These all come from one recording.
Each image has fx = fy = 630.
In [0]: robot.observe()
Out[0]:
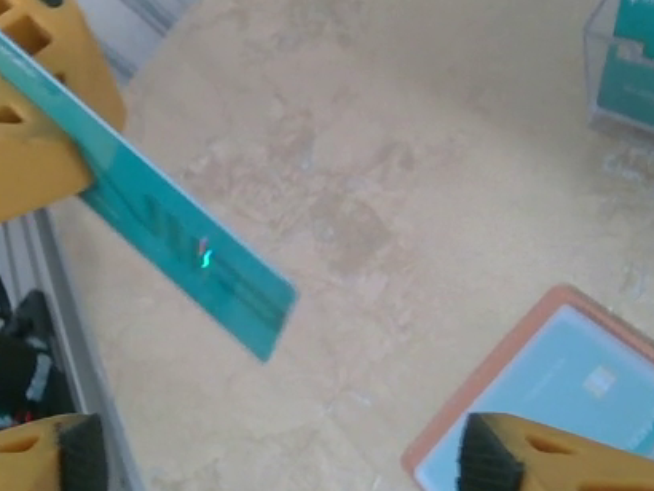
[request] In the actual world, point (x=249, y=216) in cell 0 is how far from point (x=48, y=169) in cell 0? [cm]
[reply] 30.8cm
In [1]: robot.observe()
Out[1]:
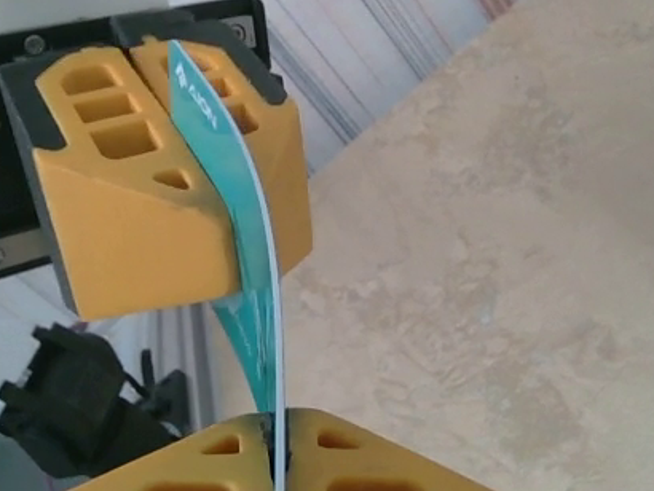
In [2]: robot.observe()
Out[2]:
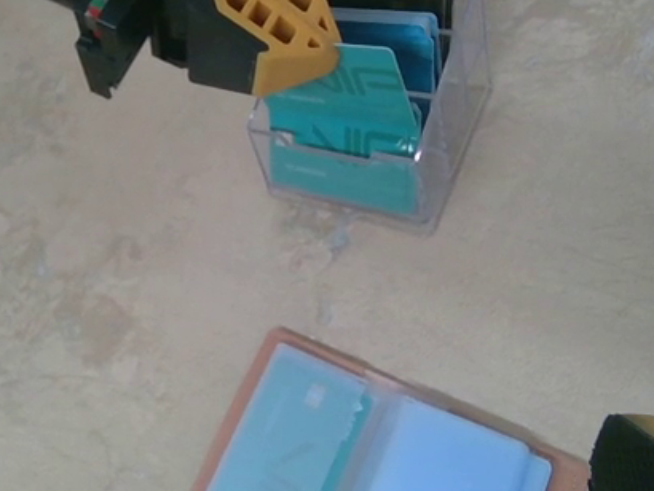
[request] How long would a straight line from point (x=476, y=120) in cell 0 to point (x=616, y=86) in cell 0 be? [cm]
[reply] 8.2cm
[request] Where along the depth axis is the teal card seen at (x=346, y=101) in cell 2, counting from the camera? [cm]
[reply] 31.1cm
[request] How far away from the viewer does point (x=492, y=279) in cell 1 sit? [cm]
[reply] 42.9cm
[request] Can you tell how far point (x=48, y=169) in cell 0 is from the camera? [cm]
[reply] 12.5cm
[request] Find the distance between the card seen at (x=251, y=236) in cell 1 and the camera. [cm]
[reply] 9.6cm
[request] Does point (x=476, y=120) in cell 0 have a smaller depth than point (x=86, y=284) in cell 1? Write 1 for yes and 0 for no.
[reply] 0
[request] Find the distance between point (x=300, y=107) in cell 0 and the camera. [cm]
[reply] 45.3cm
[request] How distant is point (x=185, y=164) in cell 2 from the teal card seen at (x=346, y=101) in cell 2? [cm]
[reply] 14.8cm
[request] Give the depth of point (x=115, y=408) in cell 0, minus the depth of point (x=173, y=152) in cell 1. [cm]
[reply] 31.9cm
